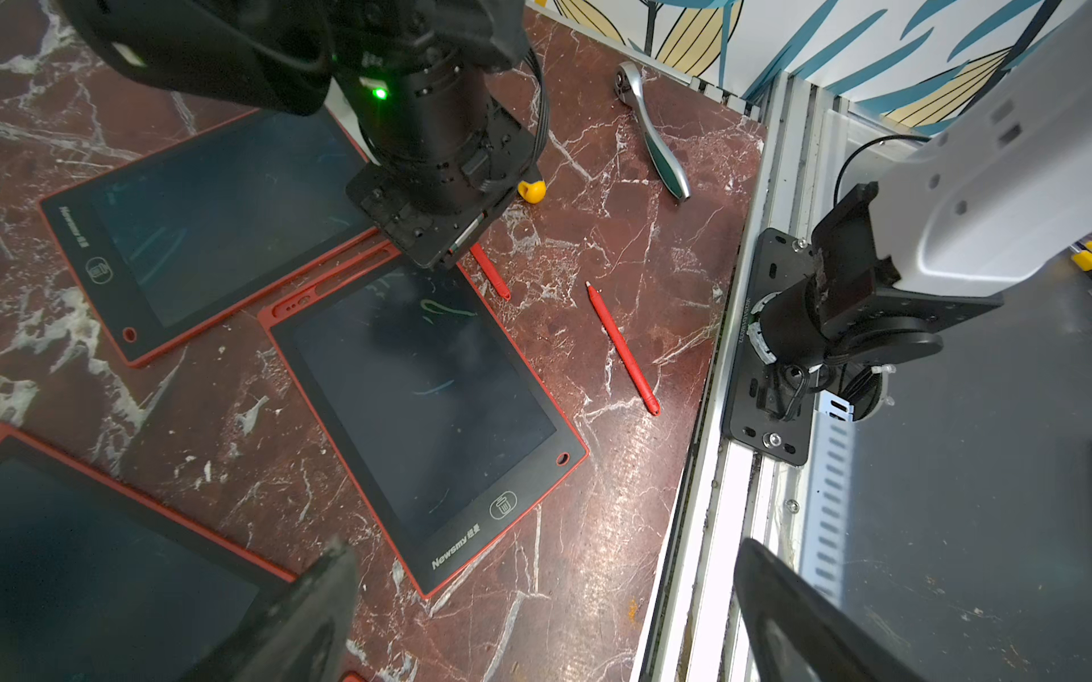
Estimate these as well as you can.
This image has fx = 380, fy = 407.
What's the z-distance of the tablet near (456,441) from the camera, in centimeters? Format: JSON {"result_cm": 27.8}
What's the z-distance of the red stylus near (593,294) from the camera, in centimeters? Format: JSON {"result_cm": 32.8}
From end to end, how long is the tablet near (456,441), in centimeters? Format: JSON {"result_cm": 22.5}
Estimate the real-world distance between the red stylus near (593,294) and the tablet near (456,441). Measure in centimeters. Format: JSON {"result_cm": 15.8}
